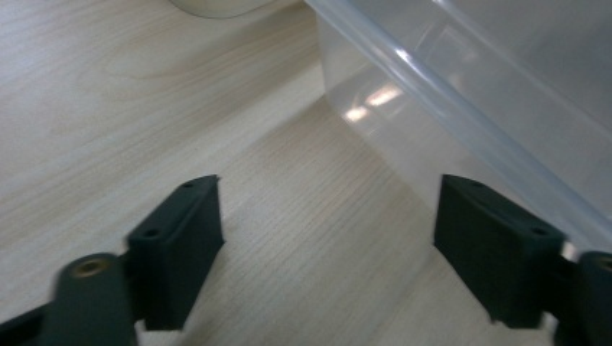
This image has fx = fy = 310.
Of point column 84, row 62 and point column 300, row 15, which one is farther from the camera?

Point column 300, row 15

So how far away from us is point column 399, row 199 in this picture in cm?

Approx. 13.1 cm

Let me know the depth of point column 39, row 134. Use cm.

Approx. 11.9 cm

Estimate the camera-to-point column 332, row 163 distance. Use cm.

Approx. 13.4 cm

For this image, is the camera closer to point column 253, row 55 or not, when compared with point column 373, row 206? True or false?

False

